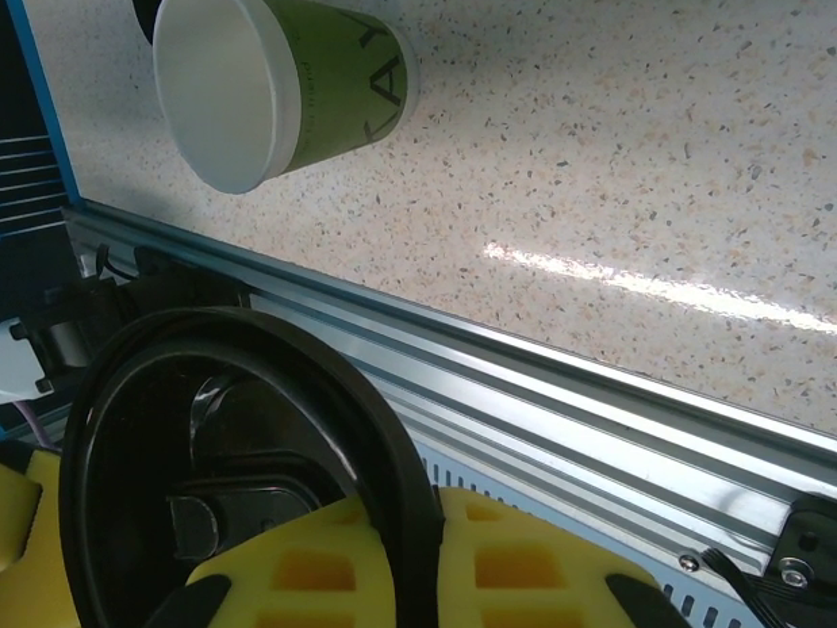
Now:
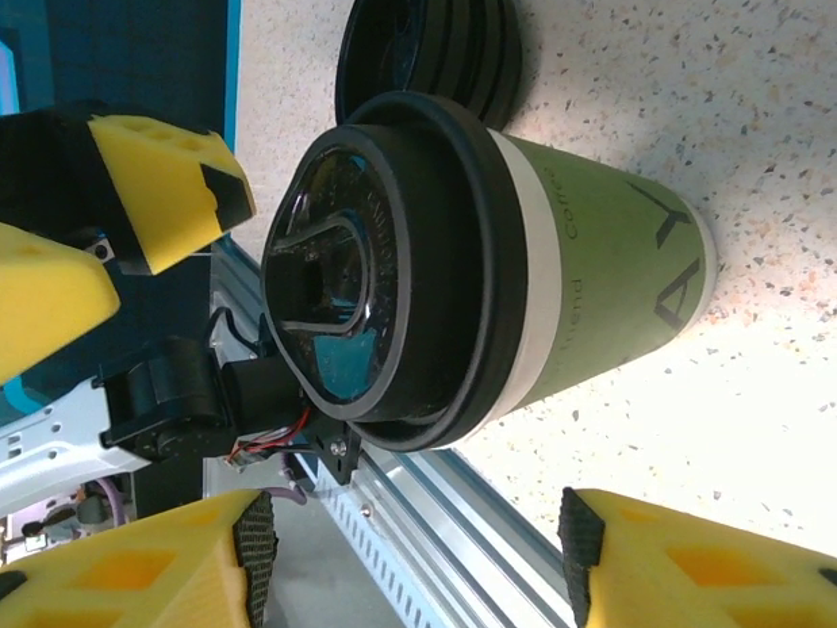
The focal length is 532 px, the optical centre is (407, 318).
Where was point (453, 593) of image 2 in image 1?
hidden
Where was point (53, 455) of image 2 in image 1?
out of view
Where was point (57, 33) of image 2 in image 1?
out of view
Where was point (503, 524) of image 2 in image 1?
[362, 309]
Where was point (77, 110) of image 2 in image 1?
out of view
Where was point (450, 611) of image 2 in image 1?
hidden
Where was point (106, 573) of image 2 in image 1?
on the gripper
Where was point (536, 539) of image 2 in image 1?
[383, 305]
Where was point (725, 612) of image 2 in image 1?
on the gripper
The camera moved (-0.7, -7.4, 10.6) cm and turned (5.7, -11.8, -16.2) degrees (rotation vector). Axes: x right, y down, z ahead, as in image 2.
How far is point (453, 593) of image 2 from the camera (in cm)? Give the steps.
Same point in image 1: hidden, so can't triangulate
Depth ≈ 31.6 cm
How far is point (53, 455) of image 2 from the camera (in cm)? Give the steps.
Same point in image 1: out of view, so can't triangulate
Depth ≈ 36.3 cm
